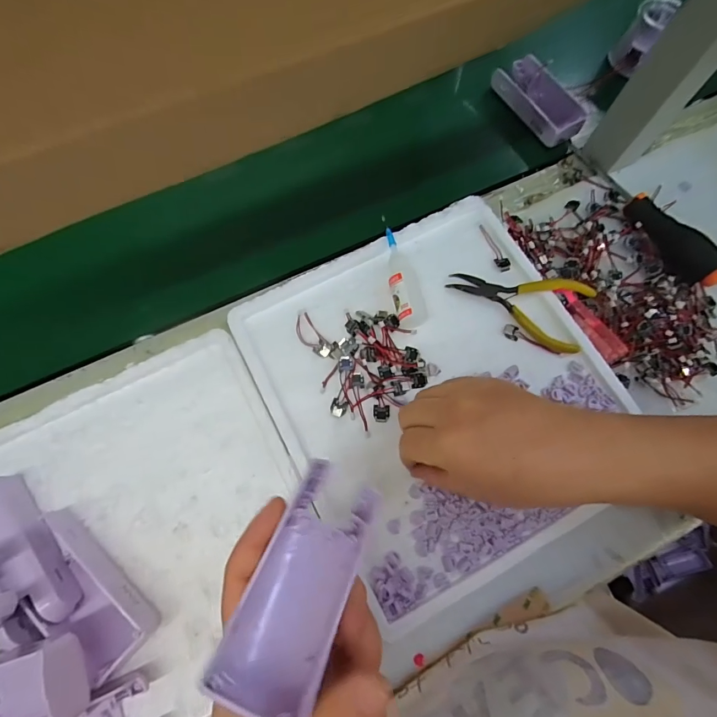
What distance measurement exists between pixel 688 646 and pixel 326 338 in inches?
11.92

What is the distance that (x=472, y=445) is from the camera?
0.242 meters

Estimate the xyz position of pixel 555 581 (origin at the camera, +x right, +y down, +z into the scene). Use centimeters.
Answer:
(14.8, 16.7, 31.4)

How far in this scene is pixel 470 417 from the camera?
0.244 meters

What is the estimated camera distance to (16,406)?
34.9cm

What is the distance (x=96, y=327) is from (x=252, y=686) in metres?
0.382

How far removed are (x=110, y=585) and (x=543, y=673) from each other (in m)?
0.263

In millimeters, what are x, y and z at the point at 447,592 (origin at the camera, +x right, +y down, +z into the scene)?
(62, 163, 291)

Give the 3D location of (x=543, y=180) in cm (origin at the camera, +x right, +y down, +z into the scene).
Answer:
(18.5, -17.8, 41.8)

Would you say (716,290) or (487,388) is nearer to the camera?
(487,388)

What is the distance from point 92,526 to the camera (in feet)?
0.997

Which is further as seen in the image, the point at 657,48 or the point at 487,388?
the point at 657,48

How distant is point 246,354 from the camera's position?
0.336m

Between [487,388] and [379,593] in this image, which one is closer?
[487,388]

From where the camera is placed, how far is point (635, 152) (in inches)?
15.84

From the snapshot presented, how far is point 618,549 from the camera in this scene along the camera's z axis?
31.8cm

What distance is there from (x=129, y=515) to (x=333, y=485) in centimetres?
15.2

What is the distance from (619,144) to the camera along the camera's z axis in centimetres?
39.1

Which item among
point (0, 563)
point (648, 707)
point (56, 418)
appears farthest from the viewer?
point (56, 418)

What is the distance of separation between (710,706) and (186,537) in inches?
12.20

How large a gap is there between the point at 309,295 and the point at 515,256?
0.596 feet

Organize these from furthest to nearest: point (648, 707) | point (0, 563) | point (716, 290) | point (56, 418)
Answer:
point (716, 290) → point (56, 418) → point (0, 563) → point (648, 707)

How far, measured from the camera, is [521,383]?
0.335m
